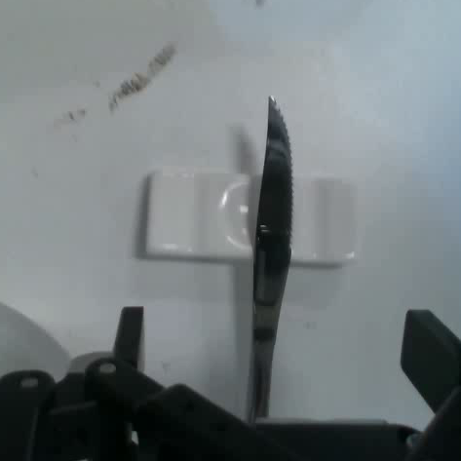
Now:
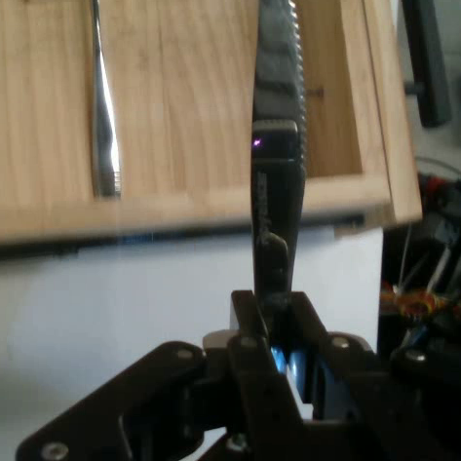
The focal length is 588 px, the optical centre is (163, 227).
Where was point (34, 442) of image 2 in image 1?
on the gripper
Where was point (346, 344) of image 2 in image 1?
on the gripper
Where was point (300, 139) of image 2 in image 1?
moved
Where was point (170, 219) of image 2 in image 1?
out of view
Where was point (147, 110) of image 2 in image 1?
out of view
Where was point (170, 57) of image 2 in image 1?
out of view
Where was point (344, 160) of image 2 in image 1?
out of view
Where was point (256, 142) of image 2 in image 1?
moved
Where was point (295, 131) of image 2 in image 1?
moved
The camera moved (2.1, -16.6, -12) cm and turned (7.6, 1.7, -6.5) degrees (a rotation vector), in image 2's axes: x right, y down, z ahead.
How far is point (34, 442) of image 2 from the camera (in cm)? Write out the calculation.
Same point in image 1: it moves with the camera, so can't triangulate
Estimated depth ≈ 10.2 cm
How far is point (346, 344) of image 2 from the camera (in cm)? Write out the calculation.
Same point in image 1: it moves with the camera, so can't triangulate
Estimated depth ≈ 13.9 cm
